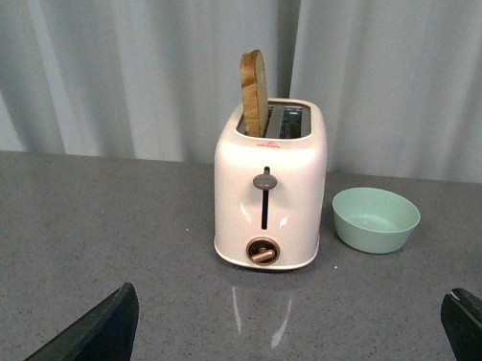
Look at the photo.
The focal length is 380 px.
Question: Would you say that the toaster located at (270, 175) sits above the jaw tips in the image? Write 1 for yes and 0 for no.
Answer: 1

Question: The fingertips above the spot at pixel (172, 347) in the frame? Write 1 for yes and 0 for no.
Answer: 1

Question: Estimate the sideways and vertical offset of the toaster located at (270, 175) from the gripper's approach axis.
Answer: right by 1.0 centimetres and down by 8.7 centimetres

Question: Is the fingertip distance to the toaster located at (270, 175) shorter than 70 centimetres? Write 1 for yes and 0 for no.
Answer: 1

